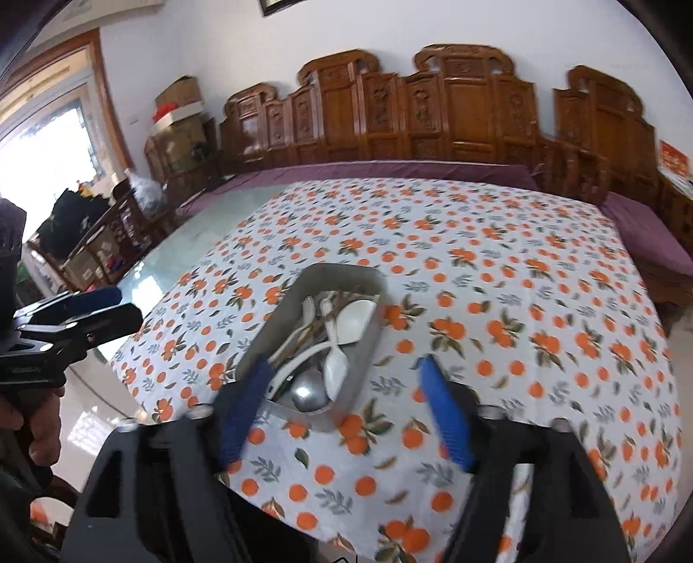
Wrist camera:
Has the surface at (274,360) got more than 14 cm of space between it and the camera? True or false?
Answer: True
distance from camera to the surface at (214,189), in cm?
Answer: ~157.1 cm
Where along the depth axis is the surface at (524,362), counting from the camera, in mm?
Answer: ~256 mm
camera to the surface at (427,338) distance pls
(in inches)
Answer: ~12.4 in
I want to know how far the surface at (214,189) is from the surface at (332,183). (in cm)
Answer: ~121.2 cm
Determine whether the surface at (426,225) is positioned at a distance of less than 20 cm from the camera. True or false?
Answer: False
